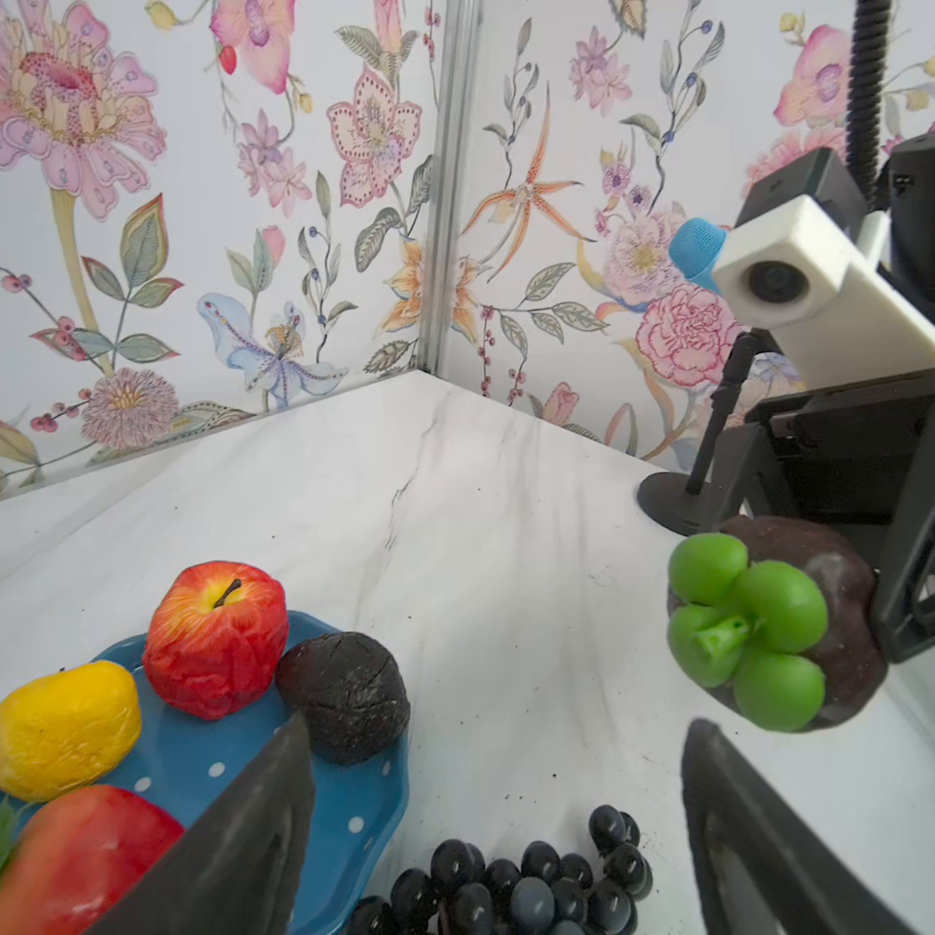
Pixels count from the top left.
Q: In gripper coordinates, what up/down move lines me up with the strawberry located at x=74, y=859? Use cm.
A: It's 11.6 centimetres down.
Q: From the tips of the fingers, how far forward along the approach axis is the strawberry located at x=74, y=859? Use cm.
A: 4.3 centimetres in the pointing direction.
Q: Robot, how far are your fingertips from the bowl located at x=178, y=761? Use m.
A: Approximately 0.256 metres.
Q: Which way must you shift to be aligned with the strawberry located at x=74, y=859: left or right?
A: Left, judging by the image.
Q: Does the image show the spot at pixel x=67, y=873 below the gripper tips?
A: Yes.
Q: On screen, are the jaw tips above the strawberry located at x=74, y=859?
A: Yes.
